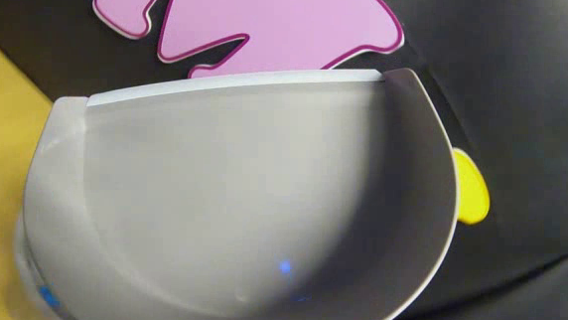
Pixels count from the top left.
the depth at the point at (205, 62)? 45.1 cm.
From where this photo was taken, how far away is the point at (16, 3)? Approximately 39.6 cm.
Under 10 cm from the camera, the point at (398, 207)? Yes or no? No.
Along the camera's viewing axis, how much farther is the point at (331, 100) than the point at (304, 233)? by 2.7 cm
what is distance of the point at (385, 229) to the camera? The point at (385, 229) sits about 14.7 cm away.
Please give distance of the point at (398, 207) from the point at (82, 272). Around 15.2 cm.
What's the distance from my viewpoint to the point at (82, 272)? It's roughly 11.1 cm from the lens.
